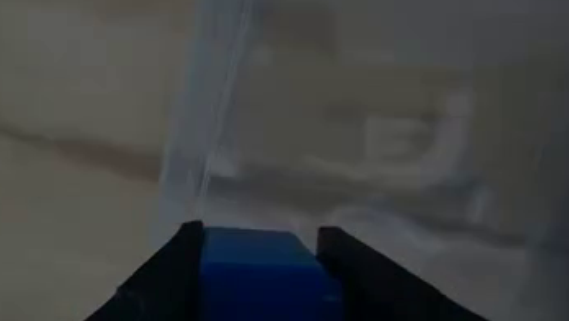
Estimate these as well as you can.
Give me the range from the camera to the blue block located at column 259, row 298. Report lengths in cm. I'd say 8.1cm.
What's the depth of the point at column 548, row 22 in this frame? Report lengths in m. Its depth is about 0.181m.
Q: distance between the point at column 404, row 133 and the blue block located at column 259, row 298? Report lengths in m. Best guess: 0.122m.
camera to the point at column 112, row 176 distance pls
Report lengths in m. The point at column 112, row 176 sits about 0.193m away.
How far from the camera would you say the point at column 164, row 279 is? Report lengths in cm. Maybe 7.7cm.
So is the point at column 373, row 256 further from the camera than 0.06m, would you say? yes
